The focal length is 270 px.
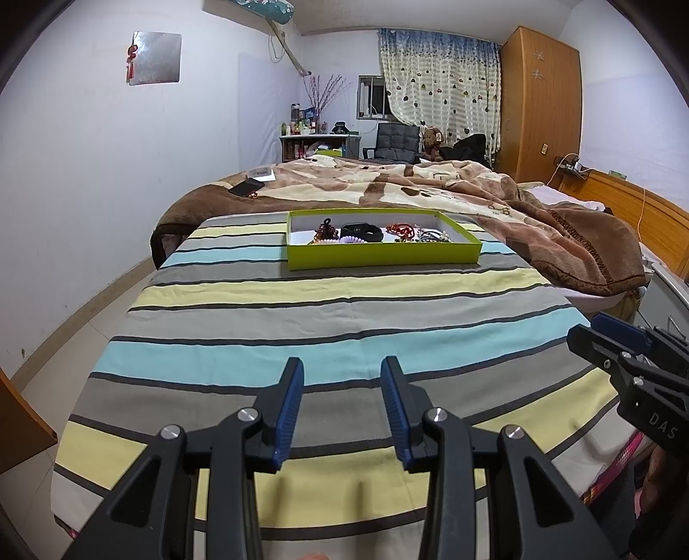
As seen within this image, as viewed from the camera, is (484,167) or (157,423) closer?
(157,423)

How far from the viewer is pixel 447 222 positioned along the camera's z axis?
0.436m

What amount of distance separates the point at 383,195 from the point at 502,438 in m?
0.975

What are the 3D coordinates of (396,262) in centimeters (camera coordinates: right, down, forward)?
(7.2, -4.4, 33.8)

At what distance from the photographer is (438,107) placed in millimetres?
2044

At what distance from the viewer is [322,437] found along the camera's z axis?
147mm

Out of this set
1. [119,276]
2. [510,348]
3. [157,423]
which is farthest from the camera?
[119,276]

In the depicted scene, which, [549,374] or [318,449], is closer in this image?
[318,449]

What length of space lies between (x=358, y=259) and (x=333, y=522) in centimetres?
28.0

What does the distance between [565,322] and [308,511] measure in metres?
0.339

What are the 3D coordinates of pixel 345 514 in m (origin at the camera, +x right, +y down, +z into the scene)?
(0.002, 0.116, 0.106)

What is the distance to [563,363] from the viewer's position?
18.9 cm

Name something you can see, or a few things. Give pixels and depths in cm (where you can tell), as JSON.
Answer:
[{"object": "shallow lime-green tray", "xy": [383, 254], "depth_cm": 32.9}, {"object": "red ornament", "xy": [400, 230], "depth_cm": 42.1}, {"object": "pale lilac coil", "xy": [351, 241]}, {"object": "striped cloth", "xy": [301, 318], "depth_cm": 24.6}, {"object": "dark phone", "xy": [246, 188], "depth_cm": 89.6}]

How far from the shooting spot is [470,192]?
3.460ft

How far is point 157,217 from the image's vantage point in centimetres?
129.3

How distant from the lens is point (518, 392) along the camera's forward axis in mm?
168

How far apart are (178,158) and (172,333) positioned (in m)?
1.665

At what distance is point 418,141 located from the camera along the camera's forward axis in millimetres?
2215
